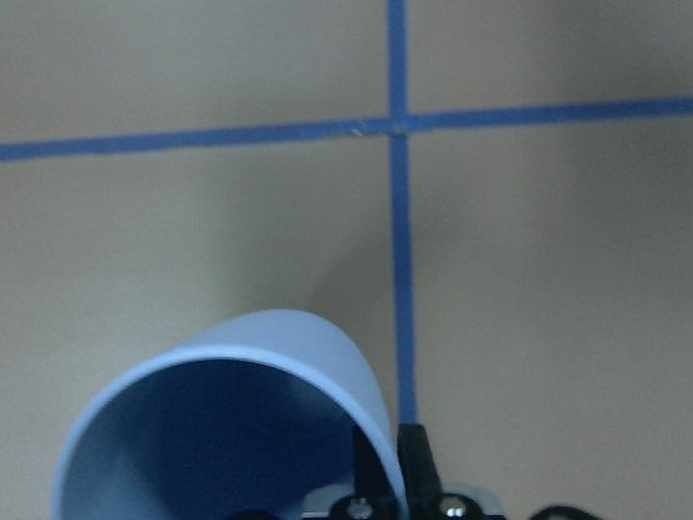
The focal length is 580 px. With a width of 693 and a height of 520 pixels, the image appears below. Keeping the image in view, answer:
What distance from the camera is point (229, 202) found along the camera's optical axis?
284mm

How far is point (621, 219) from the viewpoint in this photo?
11.12 inches

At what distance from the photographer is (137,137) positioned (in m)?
0.282

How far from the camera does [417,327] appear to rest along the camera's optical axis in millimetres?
288

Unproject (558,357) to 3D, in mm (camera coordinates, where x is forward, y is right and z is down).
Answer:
(289, 106, 49)

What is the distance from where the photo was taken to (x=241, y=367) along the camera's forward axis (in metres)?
0.239

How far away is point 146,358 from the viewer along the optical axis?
29.1 centimetres

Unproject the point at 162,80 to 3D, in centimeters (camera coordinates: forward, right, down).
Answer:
(28.0, -9.0, -8.8)

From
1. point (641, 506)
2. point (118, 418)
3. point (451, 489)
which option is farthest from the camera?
point (641, 506)

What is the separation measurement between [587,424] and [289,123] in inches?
8.36

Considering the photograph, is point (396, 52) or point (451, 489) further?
point (396, 52)

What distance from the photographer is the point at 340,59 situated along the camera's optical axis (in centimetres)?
27.8

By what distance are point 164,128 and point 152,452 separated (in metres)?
0.165

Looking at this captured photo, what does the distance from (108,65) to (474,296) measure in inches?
8.37

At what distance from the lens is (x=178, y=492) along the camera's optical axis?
0.586 ft

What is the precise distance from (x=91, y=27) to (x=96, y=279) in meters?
0.123

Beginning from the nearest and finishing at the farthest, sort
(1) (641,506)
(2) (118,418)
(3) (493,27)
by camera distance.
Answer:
(2) (118,418) < (3) (493,27) < (1) (641,506)

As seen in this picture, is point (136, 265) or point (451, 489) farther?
point (136, 265)

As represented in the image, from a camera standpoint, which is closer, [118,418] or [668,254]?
[118,418]

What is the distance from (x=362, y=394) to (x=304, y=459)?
91 millimetres

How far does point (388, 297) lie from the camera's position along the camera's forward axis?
0.287 m

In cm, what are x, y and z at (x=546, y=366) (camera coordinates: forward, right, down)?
(28.9, 10.0, 5.3)

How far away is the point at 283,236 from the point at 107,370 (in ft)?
0.368
